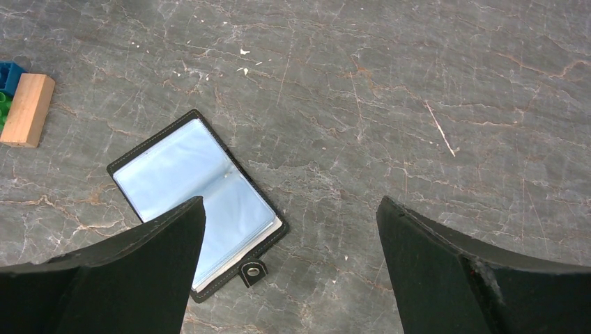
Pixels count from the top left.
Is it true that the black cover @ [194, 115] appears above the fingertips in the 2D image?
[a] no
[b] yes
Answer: b
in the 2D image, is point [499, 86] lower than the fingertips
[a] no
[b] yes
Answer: a
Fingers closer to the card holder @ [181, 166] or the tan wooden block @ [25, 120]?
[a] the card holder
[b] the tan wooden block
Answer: a
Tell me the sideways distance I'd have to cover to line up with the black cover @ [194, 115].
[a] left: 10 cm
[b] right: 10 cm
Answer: a
